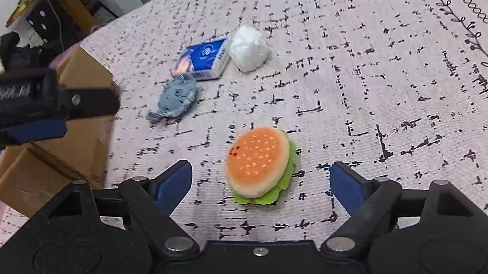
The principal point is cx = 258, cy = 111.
### Identify the burger plush and give its position relative to the camera as x, y, z in cm, using the axes x right, y down, z forward.
0.1, 4.3, 19.6

